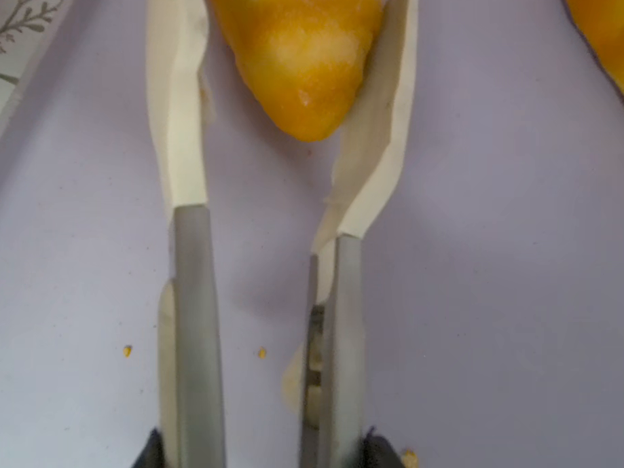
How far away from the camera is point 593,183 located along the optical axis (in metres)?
0.176

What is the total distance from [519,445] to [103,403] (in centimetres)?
13.2

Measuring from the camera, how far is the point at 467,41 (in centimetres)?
17.2

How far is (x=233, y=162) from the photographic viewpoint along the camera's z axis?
0.490 ft

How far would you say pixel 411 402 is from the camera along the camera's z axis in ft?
0.503

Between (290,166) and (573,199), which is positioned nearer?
(290,166)

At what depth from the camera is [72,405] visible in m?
0.132

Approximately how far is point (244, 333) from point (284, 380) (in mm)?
18

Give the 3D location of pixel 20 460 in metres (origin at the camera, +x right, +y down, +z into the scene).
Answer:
(-0.084, 0.061, 0.128)

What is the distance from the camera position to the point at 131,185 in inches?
5.59

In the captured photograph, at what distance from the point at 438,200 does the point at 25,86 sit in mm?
139

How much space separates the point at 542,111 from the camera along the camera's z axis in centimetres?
17.5

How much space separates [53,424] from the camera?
13.1 centimetres

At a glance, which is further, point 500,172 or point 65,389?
point 500,172

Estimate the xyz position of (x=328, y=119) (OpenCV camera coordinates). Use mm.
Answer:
(4, -32, 134)

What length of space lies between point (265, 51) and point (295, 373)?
92mm

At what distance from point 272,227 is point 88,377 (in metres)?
0.070

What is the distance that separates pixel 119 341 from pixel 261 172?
0.219ft

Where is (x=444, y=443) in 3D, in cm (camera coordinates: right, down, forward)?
(4.1, 6.2, 15.4)

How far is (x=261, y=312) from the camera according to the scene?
0.146 meters
